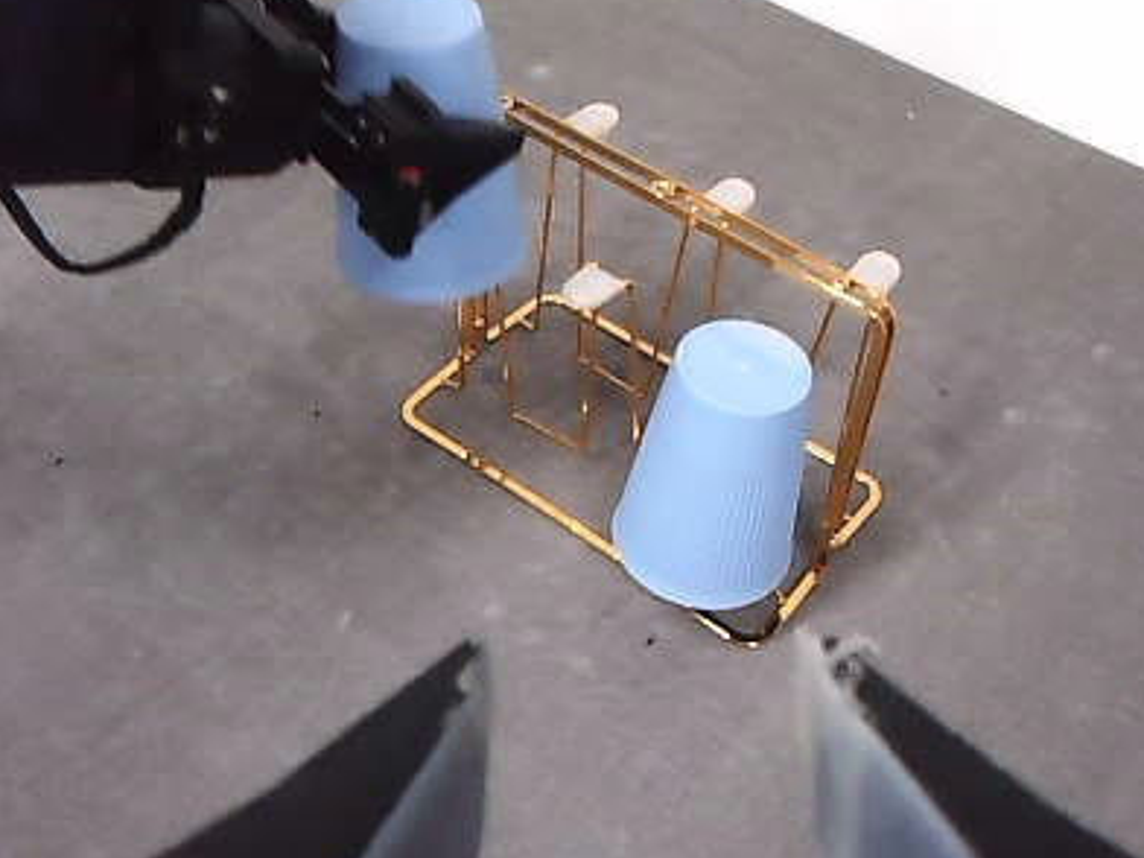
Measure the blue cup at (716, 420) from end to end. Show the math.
Real size: about 12.2 cm
Edge pixels: (694, 604), (729, 321)
Size in pixels = sqrt((729 - 694)^2 + (604 - 321)^2) = 285 px
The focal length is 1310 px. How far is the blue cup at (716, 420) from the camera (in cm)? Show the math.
Depth = focal length * real size / size in pixels = 1310 * 12.2 / 285 = 56.1 cm
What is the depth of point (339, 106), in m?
0.45
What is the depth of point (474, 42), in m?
0.47
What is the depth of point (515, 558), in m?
0.62
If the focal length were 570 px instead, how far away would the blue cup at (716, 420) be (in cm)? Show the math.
Depth = focal length * real size / size in pixels = 570 * 12.2 / 285 = 24.4 cm
